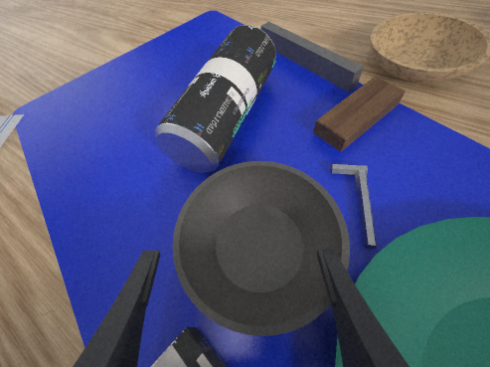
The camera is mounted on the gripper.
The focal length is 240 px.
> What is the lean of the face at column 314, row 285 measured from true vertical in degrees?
35°
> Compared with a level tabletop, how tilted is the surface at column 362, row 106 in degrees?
0°
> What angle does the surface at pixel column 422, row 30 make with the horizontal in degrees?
51°
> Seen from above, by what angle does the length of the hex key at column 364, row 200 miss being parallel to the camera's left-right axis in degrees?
82°
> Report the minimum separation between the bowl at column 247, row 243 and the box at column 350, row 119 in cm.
5 cm
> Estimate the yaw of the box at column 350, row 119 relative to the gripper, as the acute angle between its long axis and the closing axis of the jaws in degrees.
38°
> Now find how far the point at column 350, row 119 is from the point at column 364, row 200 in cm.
7 cm
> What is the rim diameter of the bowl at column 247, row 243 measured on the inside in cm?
9 cm
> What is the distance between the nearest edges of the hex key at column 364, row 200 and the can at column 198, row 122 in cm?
8 cm
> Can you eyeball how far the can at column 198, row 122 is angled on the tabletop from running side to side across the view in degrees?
67°
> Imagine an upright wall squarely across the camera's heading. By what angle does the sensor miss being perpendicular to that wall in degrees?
30°
